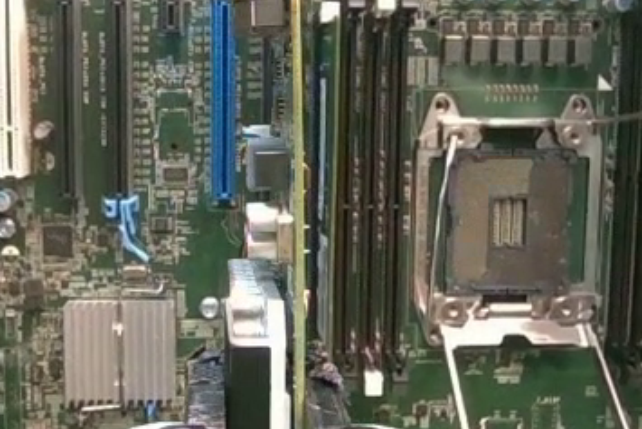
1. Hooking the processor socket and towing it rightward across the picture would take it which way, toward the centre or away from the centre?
away from the centre
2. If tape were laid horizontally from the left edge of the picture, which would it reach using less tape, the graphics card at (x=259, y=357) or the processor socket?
the graphics card
